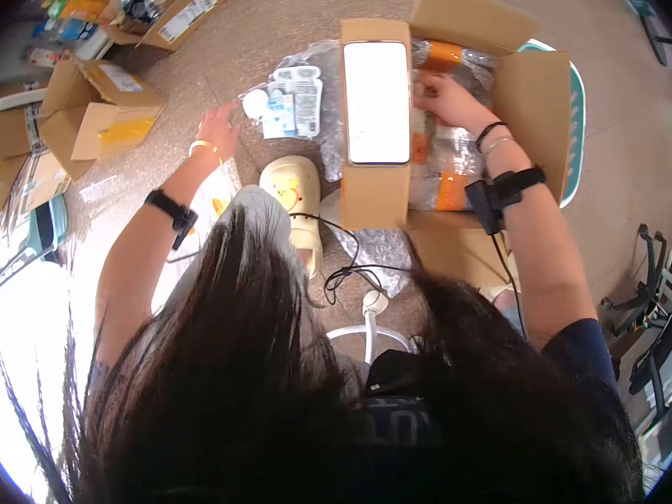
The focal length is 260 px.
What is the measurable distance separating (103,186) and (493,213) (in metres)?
0.83

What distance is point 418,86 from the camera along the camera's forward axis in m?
0.31

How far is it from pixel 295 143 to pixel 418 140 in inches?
9.15

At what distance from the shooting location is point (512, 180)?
221 mm

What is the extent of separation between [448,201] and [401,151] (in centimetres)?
15.7

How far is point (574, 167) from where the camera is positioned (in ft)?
1.10

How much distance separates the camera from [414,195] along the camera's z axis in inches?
15.11

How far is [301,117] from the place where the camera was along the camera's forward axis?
16.56 inches

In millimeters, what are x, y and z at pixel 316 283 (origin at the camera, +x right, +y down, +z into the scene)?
(-45, 75, 610)

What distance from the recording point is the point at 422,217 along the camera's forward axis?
37.4 centimetres

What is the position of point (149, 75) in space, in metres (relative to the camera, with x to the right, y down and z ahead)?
(-0.413, -0.387, 0.354)

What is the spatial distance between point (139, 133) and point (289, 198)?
0.40 meters

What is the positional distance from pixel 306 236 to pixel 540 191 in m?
0.36

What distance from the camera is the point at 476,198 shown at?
28.5 cm

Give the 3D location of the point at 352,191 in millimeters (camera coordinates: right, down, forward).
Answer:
(21, -77, 326)

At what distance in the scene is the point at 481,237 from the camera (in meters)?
0.34

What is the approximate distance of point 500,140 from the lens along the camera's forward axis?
0.755ft

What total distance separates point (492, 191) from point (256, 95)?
42.2 centimetres
